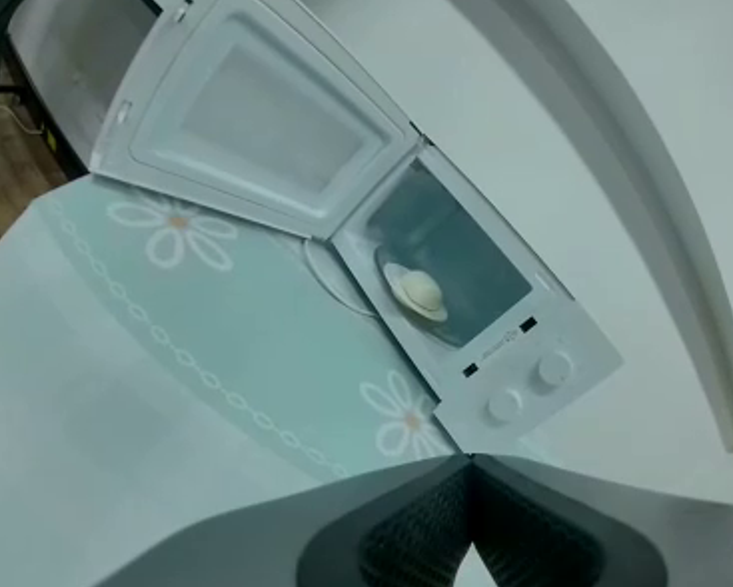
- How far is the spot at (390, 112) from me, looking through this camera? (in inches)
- About 15.0 inches from the camera.
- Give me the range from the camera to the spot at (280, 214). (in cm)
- Close to 45.8 centimetres.
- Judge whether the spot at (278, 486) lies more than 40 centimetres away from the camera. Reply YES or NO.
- NO
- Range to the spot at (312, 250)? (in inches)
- That's 20.2 inches.
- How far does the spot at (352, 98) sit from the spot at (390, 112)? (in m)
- Looks like 0.060 metres.
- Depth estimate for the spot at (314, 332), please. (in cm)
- Roughly 38.8 centimetres.
